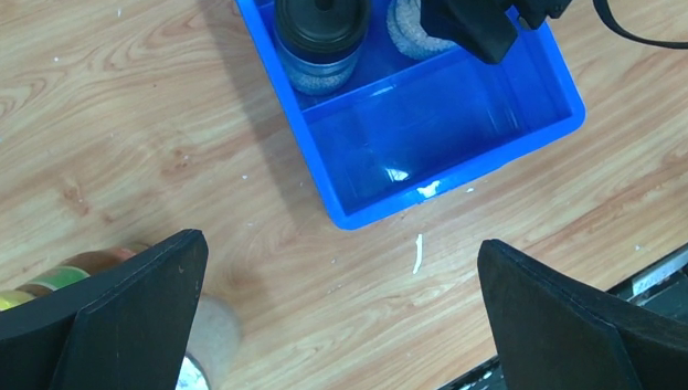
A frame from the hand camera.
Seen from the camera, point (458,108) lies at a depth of 42 cm.
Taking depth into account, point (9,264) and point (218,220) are 17 cm apart.
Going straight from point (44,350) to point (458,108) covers 39 cm.
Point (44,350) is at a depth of 7 cm.
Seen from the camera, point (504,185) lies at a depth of 42 cm.
